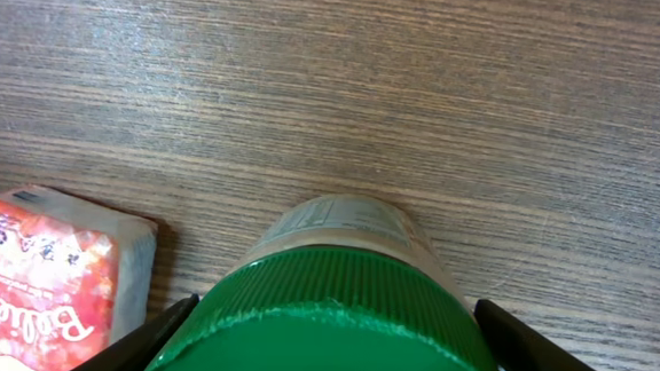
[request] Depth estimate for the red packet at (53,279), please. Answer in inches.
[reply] Roughly 5 inches
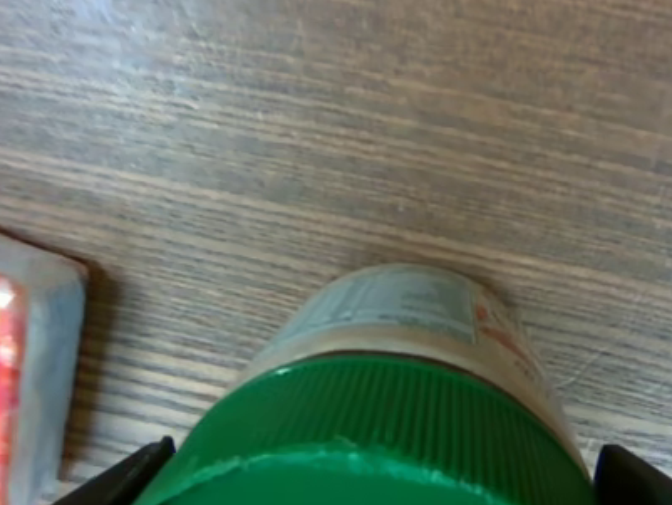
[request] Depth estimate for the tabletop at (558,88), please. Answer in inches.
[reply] Roughly 5 inches
